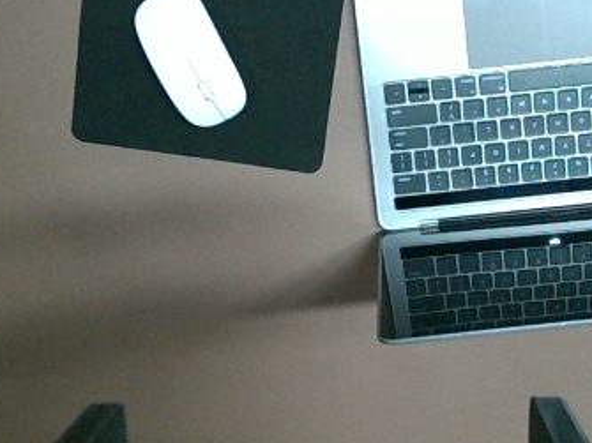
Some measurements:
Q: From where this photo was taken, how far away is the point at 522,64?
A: Somewhere near 51.1 centimeters.
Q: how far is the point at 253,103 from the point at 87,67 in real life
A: The distance is about 13.5 centimeters.
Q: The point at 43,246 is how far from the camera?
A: About 59.5 centimeters.
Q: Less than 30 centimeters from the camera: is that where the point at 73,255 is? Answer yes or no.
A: no
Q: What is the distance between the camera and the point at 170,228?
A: Maybe 57.9 centimeters.
